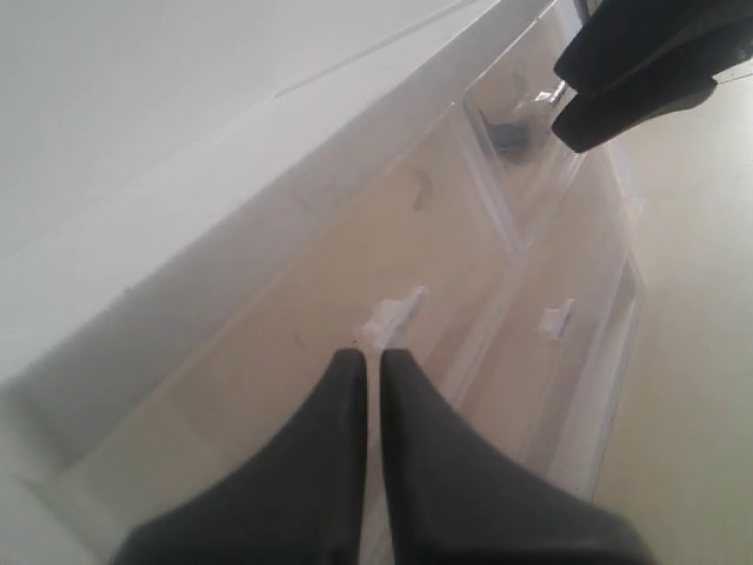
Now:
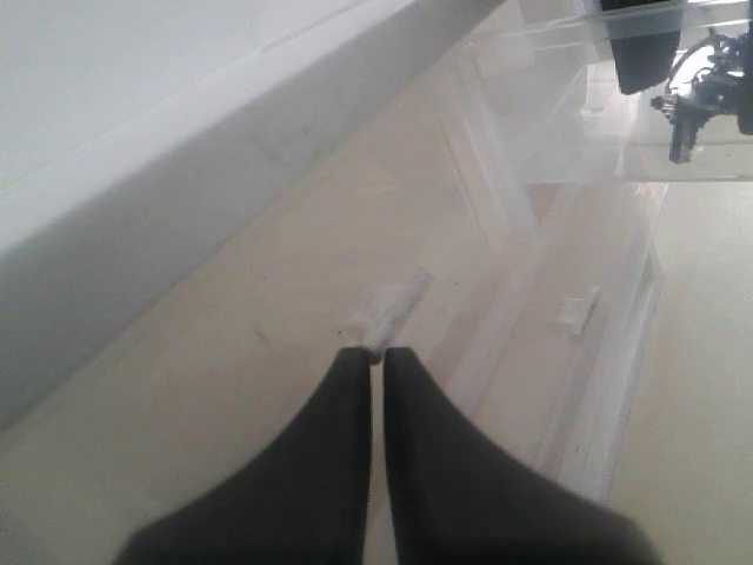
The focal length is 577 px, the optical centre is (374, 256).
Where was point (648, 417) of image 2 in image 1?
[629, 416]
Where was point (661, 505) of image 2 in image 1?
[640, 492]
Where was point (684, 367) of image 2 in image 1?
[660, 370]
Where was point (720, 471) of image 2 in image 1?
[692, 460]
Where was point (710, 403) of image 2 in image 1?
[683, 401]
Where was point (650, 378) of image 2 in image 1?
[630, 381]
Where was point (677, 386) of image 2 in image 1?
[654, 387]
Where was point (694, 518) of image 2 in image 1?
[669, 502]
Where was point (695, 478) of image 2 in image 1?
[670, 467]
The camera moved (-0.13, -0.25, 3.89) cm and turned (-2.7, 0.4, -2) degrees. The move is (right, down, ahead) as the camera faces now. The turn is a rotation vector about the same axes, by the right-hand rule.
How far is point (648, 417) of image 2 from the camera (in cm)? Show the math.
Same point in image 1: (629, 416)
Lens distortion: small
Corrected for the turn = (629, 416) rotated by (2.7, -0.4, 2) degrees = (616, 395)
Parallax in x = 616 − 648 = -32 px
Pixels from centre = 616 − 374 = 242 px
Depth = (focal length × move right − pixels from centre × move ahead) ÷ parallax = (577 × (-0.13) − 242 × 3.89) ÷ (-32) = (-75.01 − 941.38) ÷ (-32) = -1016.39 ÷ (-32) = 31.8 cm
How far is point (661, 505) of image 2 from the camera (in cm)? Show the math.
Same point in image 1: (640, 492)
Lens distortion: small
Corrected for the turn = (640, 492) rotated by (2.7, -0.4, 2) degrees = (623, 469)
Parallax in x = 623 − 661 = -38 px
Pixels from centre = 623 − 374 = 249 px
Depth = (focal length × move right − pixels from centre × move ahead) ÷ parallax = (577 × (-0.13) − 249 × 3.89) ÷ (-38) = (-75.01 − 968.61) ÷ (-38) = -1043.62 ÷ (-38) = 27.5 cm
